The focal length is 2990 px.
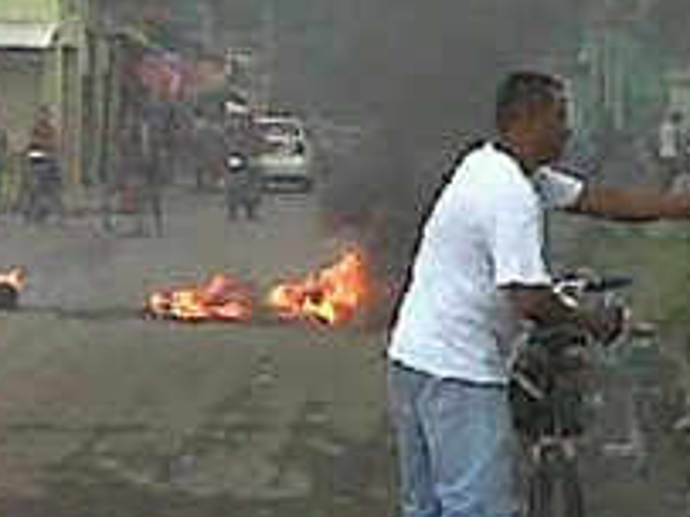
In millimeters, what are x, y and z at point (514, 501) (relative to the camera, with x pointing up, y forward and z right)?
(-608, 7474, 425)

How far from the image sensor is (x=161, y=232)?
112ft

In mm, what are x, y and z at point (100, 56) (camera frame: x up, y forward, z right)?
(3423, 50653, -4142)

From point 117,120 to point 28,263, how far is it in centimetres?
2462

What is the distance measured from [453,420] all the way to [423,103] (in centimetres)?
1524

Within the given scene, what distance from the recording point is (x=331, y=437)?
12.8m

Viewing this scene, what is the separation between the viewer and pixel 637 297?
19.8 m

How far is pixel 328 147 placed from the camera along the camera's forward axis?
24079 millimetres

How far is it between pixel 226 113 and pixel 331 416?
122ft

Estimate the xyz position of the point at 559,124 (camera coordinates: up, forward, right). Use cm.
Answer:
(33, 743, 53)

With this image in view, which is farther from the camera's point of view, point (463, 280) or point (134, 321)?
point (134, 321)

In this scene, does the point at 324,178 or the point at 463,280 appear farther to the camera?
the point at 324,178

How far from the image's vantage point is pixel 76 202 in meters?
44.3

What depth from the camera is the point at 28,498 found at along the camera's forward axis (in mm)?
10541

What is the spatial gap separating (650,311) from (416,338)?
473 inches

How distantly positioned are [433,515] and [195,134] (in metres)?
44.0

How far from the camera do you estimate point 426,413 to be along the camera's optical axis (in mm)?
7370

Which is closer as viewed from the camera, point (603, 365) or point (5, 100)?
point (603, 365)

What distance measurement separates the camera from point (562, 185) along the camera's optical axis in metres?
7.68

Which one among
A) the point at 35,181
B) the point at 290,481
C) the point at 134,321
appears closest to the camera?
the point at 290,481

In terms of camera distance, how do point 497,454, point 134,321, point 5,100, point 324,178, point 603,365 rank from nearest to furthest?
point 497,454
point 603,365
point 134,321
point 324,178
point 5,100

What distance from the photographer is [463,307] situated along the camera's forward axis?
24.1 feet

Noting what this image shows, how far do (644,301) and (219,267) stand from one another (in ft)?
23.9
